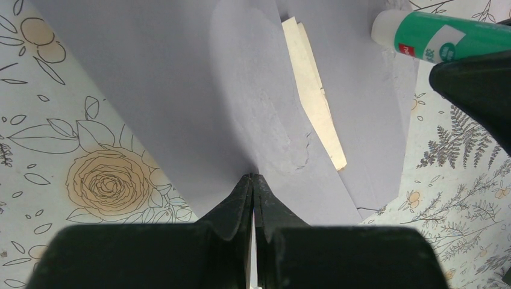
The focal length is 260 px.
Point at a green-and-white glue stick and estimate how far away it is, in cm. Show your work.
Pixel: (437, 38)
Edges: (437, 62), (444, 16)
Size in the image = √((444 - 437)² + (62 - 16)²) = 47 px
Physical size ≈ 1.9 cm
Depth = focal length × physical size / size in the image = 260 × 1.9 / 47 = 10.5 cm
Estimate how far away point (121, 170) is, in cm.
13.0
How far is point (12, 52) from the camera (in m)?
0.101
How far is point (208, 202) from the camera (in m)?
0.151
